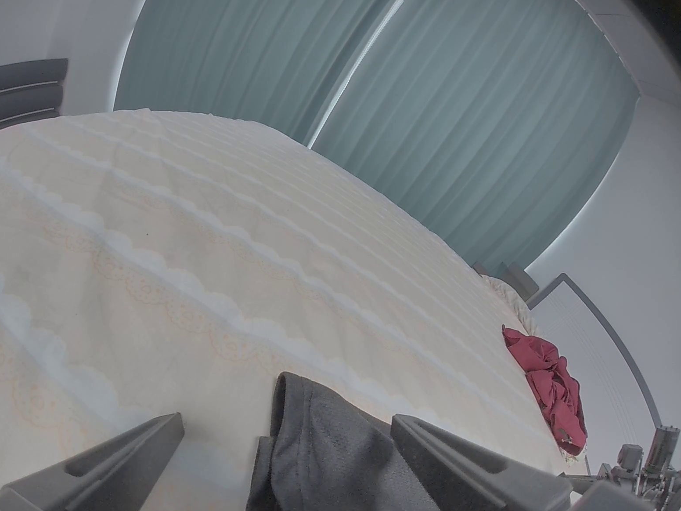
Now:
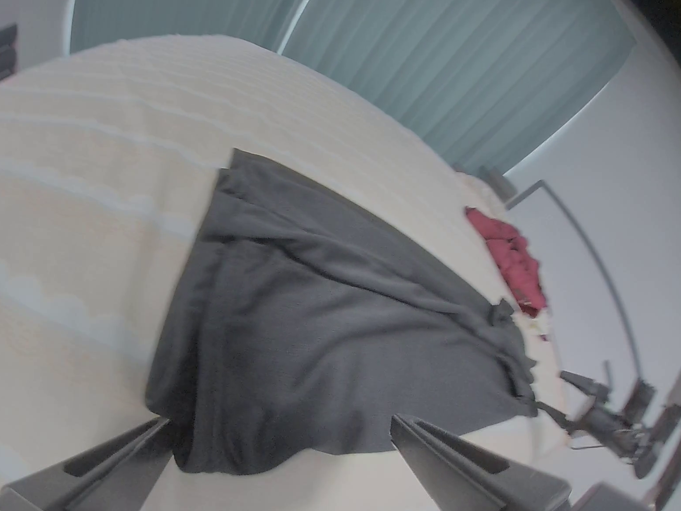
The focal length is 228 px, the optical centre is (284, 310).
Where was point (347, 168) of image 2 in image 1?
[412, 353]
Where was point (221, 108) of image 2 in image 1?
[233, 250]
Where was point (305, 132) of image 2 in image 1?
[356, 288]
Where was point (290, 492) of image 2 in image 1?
out of view
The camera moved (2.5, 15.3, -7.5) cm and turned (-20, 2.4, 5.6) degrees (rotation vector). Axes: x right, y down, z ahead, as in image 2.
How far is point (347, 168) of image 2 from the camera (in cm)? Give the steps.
Match in image 1: (412, 353)
Lens distortion: too large to triangulate
Depth by eye ≈ 27.4 cm
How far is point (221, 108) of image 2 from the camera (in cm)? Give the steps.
Match in image 1: (233, 250)
Lens distortion: too large to triangulate
Depth by eye ≈ 21.9 cm
